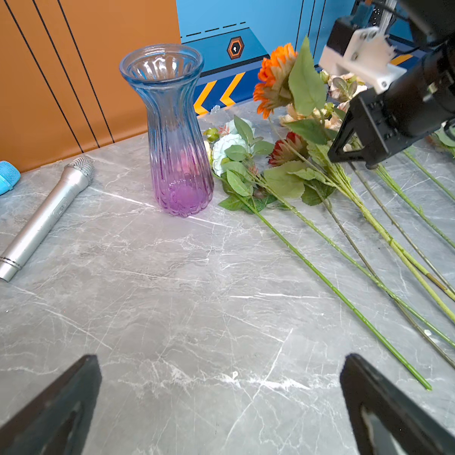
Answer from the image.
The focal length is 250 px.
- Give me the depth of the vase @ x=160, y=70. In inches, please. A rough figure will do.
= 13
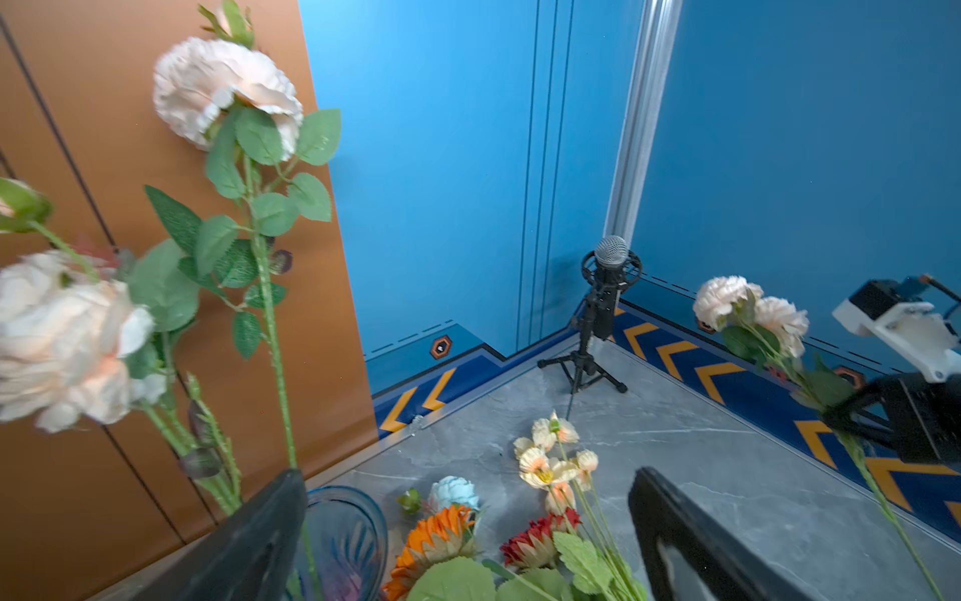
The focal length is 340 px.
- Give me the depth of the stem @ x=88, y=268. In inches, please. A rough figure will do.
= 8
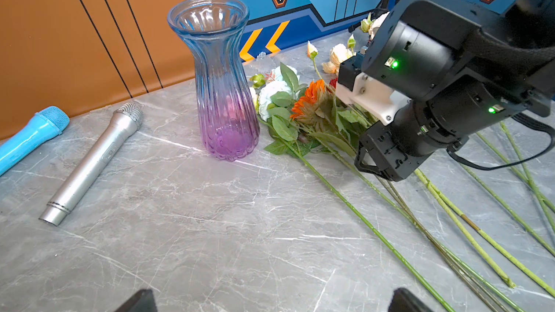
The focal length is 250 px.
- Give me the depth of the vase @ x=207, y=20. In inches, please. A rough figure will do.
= 13
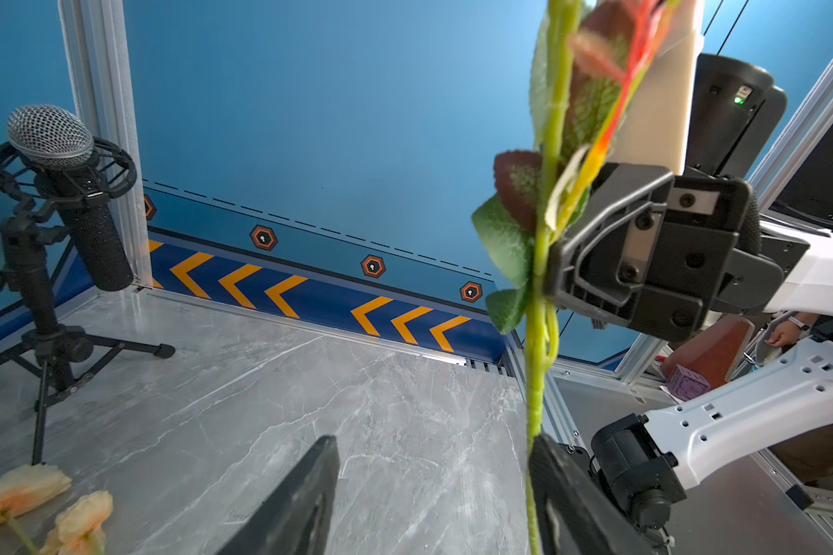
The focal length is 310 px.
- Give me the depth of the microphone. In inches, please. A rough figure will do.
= 11
